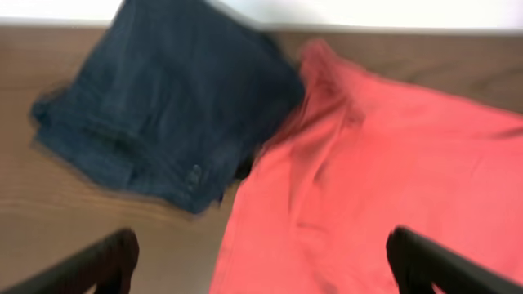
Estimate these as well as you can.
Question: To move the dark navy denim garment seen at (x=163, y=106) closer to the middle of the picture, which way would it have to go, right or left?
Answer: Right.

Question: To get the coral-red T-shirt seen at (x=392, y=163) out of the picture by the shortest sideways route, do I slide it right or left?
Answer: Right.

